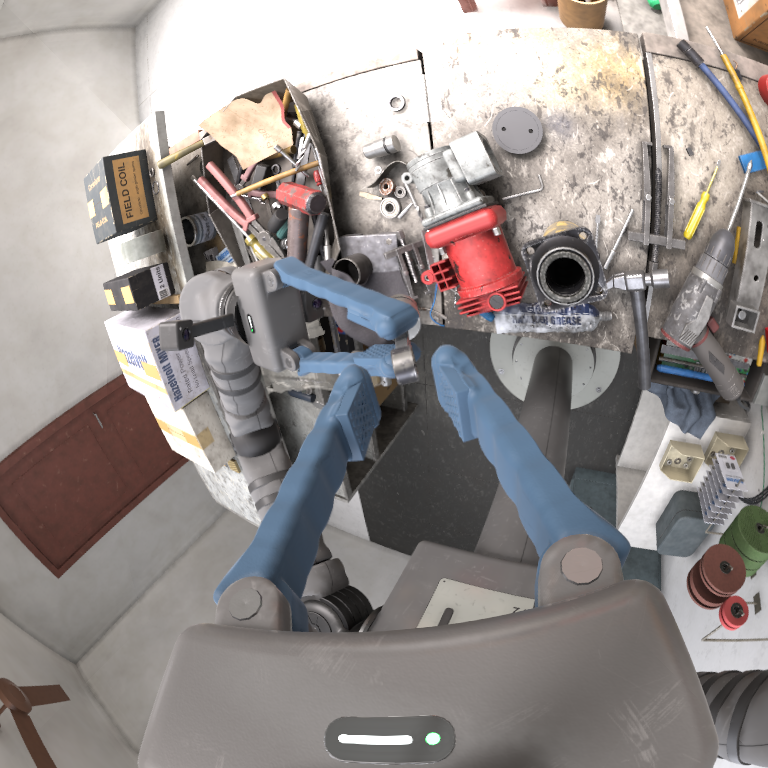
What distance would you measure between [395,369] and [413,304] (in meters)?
0.095

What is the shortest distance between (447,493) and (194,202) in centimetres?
193.3

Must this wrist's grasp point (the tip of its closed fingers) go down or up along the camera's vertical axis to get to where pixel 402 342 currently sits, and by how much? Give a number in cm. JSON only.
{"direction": "up", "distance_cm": 2.6}

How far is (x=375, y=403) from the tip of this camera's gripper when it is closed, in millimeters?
18

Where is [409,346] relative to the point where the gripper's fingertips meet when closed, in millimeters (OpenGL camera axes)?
(4, 21, -18)

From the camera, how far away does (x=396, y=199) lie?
524mm

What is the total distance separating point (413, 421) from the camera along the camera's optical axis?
187.2 cm

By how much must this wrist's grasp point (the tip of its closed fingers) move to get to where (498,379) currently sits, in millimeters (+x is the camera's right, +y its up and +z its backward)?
(495, 20, -1330)

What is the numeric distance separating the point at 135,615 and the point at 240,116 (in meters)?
3.547

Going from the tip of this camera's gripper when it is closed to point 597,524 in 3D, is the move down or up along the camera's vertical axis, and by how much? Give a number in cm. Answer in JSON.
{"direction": "down", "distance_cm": 3.3}

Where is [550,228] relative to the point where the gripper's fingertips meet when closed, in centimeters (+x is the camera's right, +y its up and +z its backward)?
(17.1, 17.0, -15.4)

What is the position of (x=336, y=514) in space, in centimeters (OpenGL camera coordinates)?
(-40.1, -110.2, -282.9)

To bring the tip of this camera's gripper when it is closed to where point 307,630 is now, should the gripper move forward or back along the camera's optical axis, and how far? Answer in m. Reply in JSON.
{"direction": "back", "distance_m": 0.100}

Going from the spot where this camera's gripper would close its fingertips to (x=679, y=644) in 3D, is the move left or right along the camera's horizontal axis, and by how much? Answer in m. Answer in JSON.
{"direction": "right", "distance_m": 0.035}

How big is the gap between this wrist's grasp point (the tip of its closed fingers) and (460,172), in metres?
0.362

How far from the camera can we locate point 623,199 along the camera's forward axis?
1.206 feet

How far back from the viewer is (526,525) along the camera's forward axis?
0.092m

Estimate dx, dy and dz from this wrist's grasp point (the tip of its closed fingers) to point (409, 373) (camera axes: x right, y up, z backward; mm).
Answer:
(3, 6, -14)

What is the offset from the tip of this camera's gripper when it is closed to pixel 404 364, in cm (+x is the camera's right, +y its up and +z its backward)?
(0.0, 1.1, -1.3)

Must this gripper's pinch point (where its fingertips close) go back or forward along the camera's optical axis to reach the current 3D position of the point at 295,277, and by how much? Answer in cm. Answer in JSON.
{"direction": "forward", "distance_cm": 7.5}
